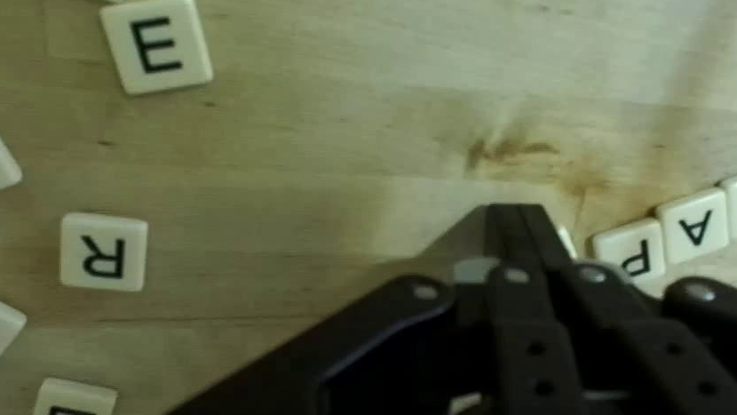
Relative to the camera, pixel (47,260) sits at a depth of 0.162 m.
Between pixel (392,243) and pixel (371,340), the nearer to the camera turns out to be pixel (371,340).
In this image, the depth of pixel (511,137) is roughly 0.162 m.
From the viewpoint of this photo, pixel (175,243) is 0.164 m away.
